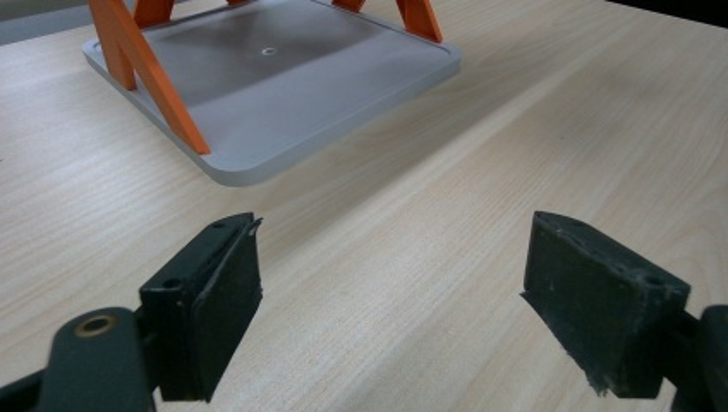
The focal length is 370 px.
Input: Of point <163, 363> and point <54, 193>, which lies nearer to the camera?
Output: point <163, 363>
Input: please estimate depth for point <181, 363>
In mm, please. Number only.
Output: 67
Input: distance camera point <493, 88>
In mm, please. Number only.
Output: 306
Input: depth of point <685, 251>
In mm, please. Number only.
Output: 188
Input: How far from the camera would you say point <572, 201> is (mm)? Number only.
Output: 213
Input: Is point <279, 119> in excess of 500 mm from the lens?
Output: no
